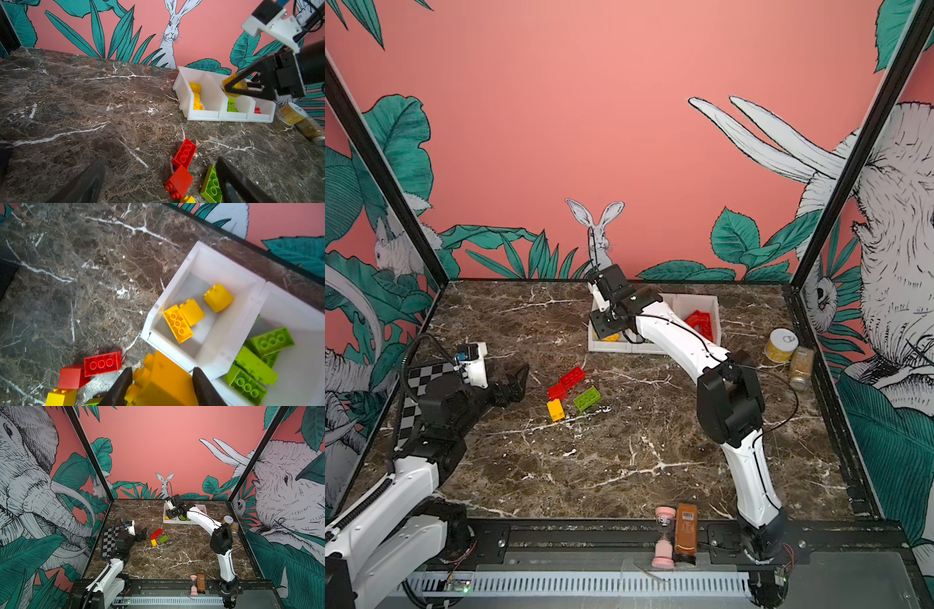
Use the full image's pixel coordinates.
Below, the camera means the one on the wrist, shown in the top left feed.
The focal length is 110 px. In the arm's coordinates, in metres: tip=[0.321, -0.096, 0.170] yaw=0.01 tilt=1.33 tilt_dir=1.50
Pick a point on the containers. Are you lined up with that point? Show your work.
Containers: at (204, 115)
Spot straight below the gripper: (134, 200)
Gap right in the image ≈ 0.168 m
Gap up in the image ≈ 0.179 m
Image right, in the arm's axes = (cos(yaw), sin(yaw)) = (cos(0.01), sin(0.01)) = (1.000, 0.010)
Image up, in the arm's axes = (-sin(yaw), cos(yaw)) = (-0.010, 1.000)
Move = gap right × image right + gap up × image up = 0.168 × (1.000, 0.010) + 0.179 × (-0.010, 1.000) = (0.166, 0.181) m
Target = tip + move = (0.321, -0.096) + (0.166, 0.181) = (0.487, 0.085) m
Length of the move = √(0.166² + 0.181²) = 0.246 m
Lined up (within 0.02 m)? 0.246 ≥ 0.02, so no
